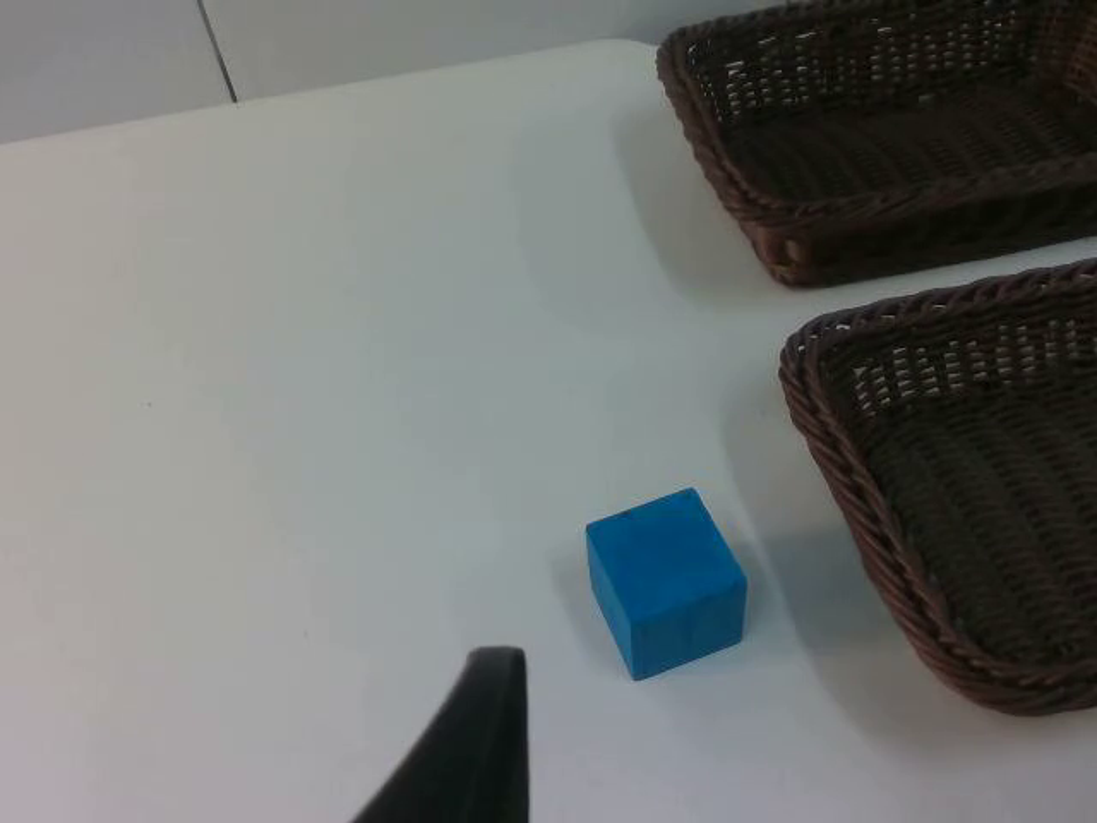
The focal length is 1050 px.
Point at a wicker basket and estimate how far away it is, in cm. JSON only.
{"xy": [943, 407], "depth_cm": 49.0}
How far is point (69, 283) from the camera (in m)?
0.621
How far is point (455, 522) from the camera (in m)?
0.488
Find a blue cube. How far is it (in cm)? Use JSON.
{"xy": [669, 583], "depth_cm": 40.4}
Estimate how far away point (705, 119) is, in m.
0.555
